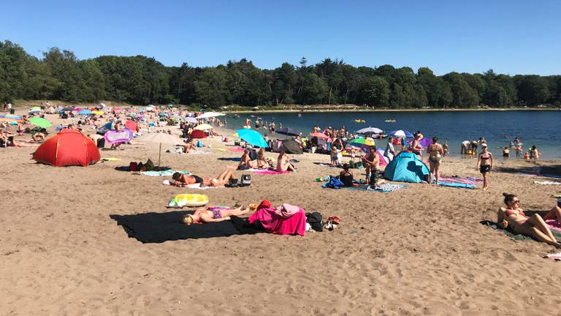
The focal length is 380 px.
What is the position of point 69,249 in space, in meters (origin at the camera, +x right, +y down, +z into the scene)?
(-3.35, 1.44, 6.05)

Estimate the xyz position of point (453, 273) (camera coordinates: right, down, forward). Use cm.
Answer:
(255, 170, 563)

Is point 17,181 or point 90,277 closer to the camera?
point 90,277

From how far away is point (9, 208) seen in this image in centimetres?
788

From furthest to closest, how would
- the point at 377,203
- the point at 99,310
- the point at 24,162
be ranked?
the point at 24,162 → the point at 377,203 → the point at 99,310

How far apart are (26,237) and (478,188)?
469 inches

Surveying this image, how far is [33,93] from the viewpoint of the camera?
60094 millimetres

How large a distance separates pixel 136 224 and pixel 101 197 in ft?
8.41

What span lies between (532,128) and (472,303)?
64589mm

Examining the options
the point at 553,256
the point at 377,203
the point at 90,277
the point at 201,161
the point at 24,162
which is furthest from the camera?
the point at 201,161

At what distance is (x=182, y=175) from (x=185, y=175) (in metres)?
0.11

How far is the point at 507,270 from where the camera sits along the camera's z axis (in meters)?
5.78

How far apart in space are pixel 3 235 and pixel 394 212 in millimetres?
7740

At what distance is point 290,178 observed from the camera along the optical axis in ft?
42.4

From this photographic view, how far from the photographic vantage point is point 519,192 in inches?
462

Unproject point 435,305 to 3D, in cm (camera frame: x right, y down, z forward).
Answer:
(190, 181, 468)

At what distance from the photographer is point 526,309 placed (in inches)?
183

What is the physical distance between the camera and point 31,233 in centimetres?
658

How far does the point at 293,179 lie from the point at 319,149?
9049mm

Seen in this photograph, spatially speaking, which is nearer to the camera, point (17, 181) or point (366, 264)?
point (366, 264)

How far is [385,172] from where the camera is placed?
531 inches

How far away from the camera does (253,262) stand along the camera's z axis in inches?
231

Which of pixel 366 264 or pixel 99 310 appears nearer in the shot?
pixel 99 310
